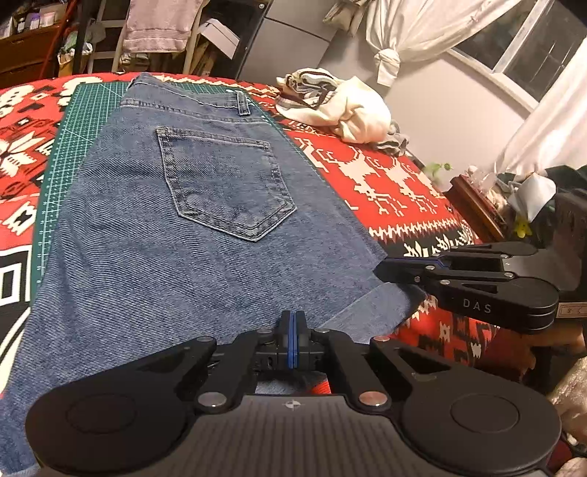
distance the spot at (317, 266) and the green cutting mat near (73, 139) Around 27.2 cm.
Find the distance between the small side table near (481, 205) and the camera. Around 73.2 cm.
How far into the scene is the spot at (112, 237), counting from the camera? Around 14.2 cm.
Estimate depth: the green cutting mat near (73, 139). Around 19.1 cm.
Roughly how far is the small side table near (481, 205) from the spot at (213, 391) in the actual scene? Around 94.5 cm.
